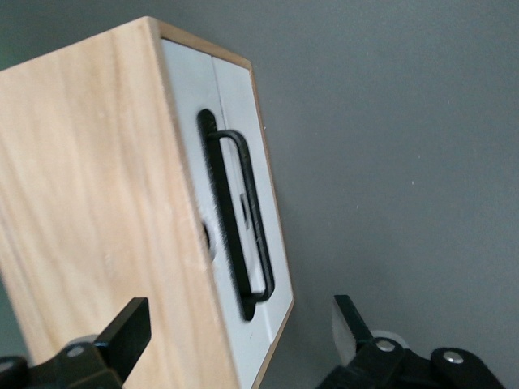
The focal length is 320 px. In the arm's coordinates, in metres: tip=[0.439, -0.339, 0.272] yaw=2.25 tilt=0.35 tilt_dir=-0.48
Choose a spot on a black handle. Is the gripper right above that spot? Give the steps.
Black handle: pixel (212, 137)
Where the gripper would land: (321, 198)
Gap right in the picture ≈ -0.073 m
Gap up in the picture ≈ 0.088 m
Picture right, in the arm's axes = (cos(yaw), sin(yaw)) = (cos(2.25), sin(2.25)) = (-0.628, 0.778)
Picture up, in the arm's axes = (-sin(yaw), cos(yaw)) = (-0.778, -0.628)
Move = gap right * picture right + gap up * picture up = -0.073 * (-0.628, 0.778) + 0.088 * (-0.778, -0.628) = (-0.023, -0.112) m
Target = tip + move = (0.439, -0.339) + (-0.023, -0.112) = (0.416, -0.451) m
Distance to move = sqrt((-0.023)^2 + (-0.112)^2) = 0.114 m
Lined up (within 0.02 m)? 0.114 >= 0.02, so no
